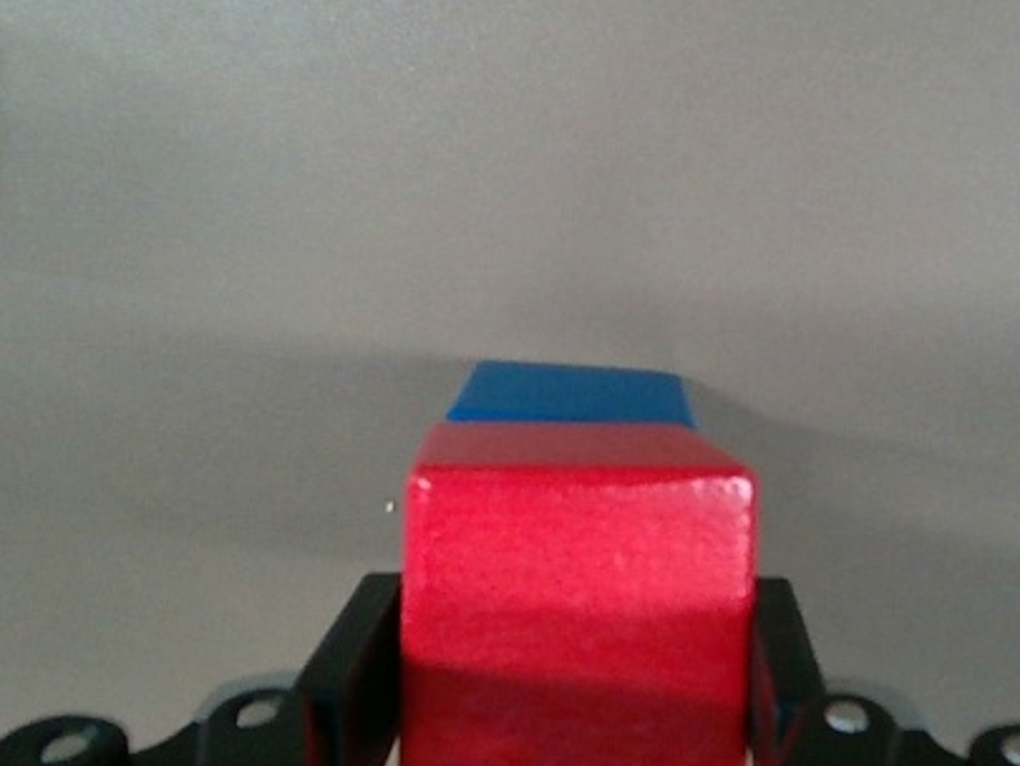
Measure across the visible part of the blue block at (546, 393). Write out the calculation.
True size ≈ 5.0 cm
Edges: (460, 391), (689, 398)
Size in the image = √((689 − 460)² + (398 − 391)²) = 229 px
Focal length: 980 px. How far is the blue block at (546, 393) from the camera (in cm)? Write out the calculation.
Distance from the camera = focal length × true size ÷ size in the image = 980 × 5.0 ÷ 229 = 21.4 cm
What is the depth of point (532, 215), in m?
0.227
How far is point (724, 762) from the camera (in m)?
0.141
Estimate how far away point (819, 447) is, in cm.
23.6
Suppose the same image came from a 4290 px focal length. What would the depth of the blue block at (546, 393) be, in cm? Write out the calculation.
Distance from the camera = focal length × true size ÷ size in the image = 4290 × 5.0 ÷ 229 = 93.7 cm
